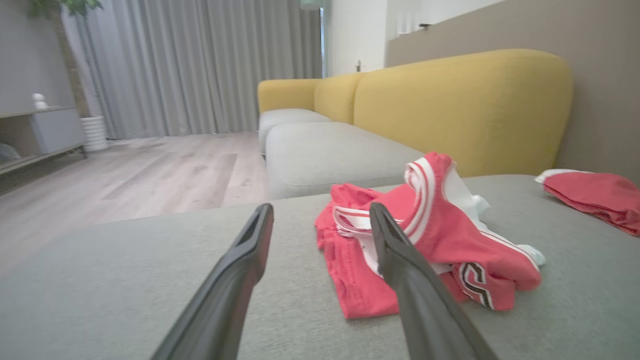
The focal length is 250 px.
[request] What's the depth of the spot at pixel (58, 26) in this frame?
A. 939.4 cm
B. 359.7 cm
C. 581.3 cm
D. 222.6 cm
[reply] D
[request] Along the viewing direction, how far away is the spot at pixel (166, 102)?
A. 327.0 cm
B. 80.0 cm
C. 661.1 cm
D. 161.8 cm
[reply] A
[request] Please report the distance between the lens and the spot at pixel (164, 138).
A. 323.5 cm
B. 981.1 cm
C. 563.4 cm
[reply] A
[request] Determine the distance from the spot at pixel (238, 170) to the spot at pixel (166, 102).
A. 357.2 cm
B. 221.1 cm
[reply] B
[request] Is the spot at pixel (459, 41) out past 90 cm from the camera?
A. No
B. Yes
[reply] B
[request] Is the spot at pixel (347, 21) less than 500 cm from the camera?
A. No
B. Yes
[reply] B
